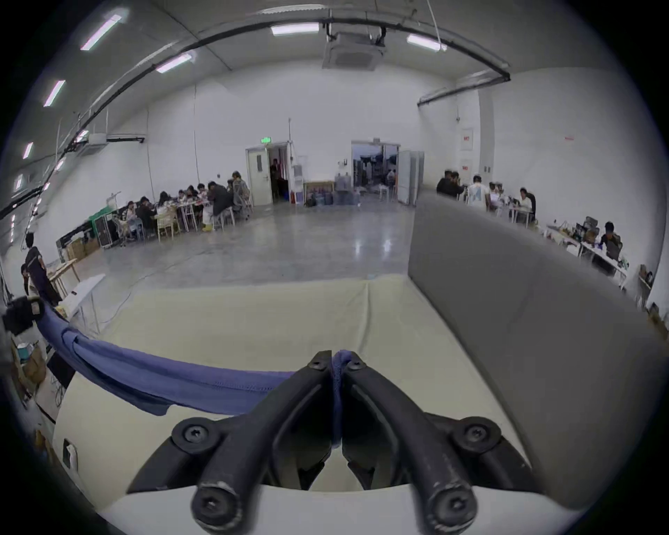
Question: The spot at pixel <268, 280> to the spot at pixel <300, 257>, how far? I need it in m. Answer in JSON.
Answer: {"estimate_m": 0.68}

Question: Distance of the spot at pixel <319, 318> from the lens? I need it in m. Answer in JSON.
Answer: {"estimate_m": 0.85}

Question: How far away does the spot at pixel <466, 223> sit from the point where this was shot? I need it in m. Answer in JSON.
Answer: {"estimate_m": 0.59}

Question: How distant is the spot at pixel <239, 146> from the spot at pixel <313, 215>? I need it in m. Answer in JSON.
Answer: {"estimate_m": 3.72}

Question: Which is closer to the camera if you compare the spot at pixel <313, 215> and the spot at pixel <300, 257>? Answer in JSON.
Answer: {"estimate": "spot at pixel <300, 257>"}

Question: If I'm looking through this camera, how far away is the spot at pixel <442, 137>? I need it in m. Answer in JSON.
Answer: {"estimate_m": 5.55}

